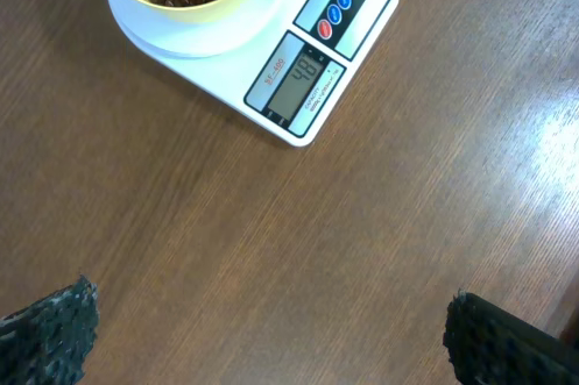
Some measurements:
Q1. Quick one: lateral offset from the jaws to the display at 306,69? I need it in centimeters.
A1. right by 2.3 centimeters

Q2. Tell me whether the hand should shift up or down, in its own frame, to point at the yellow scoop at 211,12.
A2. up

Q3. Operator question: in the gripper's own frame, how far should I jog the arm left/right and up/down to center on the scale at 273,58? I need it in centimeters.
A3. left by 0.3 centimeters, then up by 2.5 centimeters

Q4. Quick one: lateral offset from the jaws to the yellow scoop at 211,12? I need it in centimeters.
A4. left by 4.4 centimeters

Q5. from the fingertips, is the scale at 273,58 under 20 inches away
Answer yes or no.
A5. yes

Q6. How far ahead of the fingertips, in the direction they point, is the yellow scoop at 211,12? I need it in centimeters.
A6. 20.2 centimeters

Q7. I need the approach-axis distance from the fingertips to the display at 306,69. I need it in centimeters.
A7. 23.2 centimeters

